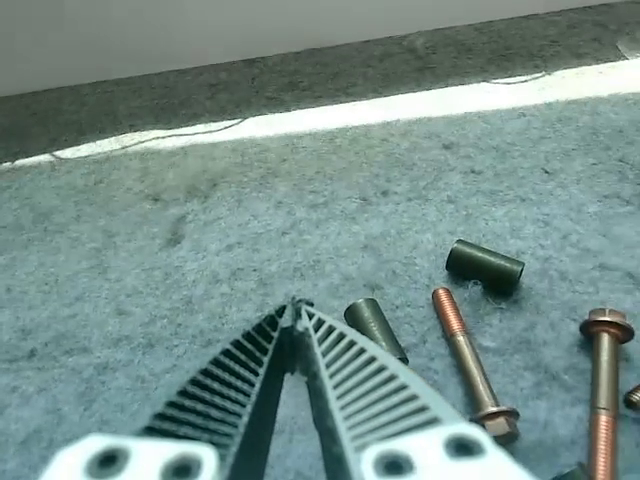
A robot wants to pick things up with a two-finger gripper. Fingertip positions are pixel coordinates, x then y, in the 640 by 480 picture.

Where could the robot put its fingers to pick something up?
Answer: [[467, 300], [494, 248]]

